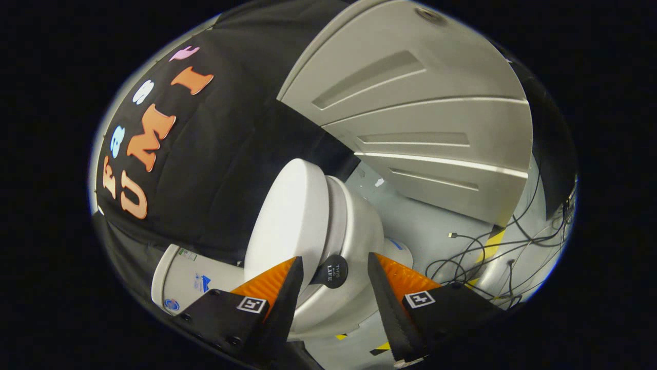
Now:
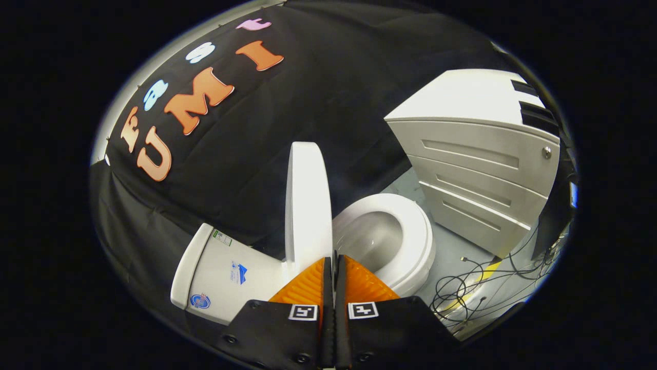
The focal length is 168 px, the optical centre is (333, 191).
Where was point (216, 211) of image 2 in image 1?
[197, 235]
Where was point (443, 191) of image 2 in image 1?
[384, 155]
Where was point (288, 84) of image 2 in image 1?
[220, 98]
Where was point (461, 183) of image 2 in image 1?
[389, 140]
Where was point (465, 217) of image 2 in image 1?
[425, 184]
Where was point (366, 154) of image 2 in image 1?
[320, 141]
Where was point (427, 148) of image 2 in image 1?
[324, 112]
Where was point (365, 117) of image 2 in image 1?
hidden
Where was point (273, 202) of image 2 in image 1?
[247, 213]
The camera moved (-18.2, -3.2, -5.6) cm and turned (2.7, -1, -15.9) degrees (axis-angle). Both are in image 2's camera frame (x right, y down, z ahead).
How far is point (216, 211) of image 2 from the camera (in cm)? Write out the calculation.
Same point in image 1: (197, 235)
Lens distortion: too large to triangulate
Depth by eye ≈ 93.6 cm
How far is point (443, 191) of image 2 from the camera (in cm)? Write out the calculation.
Same point in image 1: (384, 155)
Lens distortion: too large to triangulate
Depth by eye ≈ 39.0 cm
